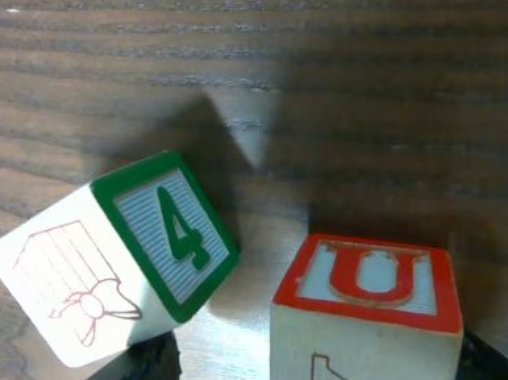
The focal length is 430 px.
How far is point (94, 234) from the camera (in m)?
0.073
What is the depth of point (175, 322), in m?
0.076
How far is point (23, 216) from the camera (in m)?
0.114
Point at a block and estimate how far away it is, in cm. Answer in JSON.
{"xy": [112, 266], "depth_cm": 7.4}
